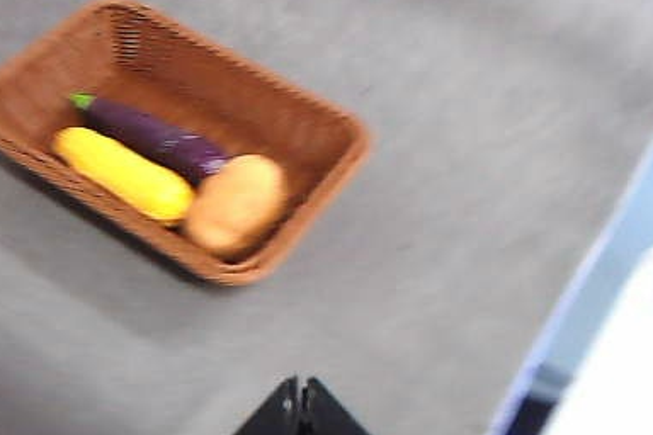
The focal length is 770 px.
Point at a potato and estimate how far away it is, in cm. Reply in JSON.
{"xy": [238, 206], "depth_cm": 57.9}
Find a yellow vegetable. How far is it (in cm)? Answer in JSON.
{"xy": [123, 174], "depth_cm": 60.1}
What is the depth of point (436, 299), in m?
0.62
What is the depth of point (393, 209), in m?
0.67
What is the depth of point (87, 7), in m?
0.67
